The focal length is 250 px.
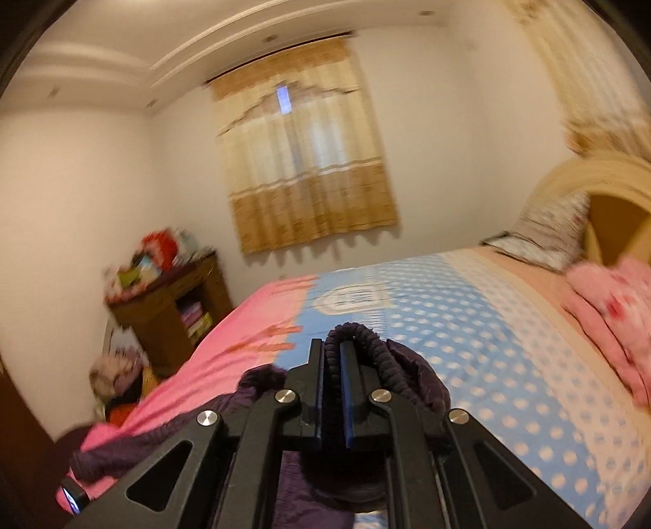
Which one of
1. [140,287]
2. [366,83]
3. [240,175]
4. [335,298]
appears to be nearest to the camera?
[335,298]

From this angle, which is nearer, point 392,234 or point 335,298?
point 335,298

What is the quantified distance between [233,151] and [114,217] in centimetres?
127.3

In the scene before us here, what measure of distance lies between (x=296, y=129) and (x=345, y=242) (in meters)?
1.099

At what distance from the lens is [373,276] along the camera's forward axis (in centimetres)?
128.5

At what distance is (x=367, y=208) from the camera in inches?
81.98

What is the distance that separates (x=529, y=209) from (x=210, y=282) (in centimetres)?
266.0

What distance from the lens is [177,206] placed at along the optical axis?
7.755 feet

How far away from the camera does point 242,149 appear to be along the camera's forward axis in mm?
2092

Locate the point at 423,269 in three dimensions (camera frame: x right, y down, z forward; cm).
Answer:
(50.0, 1.9, 123.0)

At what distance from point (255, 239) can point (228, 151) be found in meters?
0.896

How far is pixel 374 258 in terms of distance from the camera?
2.242 metres

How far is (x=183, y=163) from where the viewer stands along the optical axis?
2220mm

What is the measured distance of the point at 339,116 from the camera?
1898mm

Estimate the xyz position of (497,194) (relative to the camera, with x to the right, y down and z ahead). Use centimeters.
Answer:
(153.6, -65.8, 185.0)

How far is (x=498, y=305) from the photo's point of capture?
72.7 cm

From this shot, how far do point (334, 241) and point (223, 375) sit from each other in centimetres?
169.6

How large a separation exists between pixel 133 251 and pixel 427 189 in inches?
106.06

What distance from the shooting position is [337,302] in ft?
3.535

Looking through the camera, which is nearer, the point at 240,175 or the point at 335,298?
the point at 335,298

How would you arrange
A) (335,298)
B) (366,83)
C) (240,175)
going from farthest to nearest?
(240,175), (366,83), (335,298)

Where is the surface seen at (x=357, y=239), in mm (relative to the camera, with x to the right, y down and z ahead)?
(276, -219, 2217)
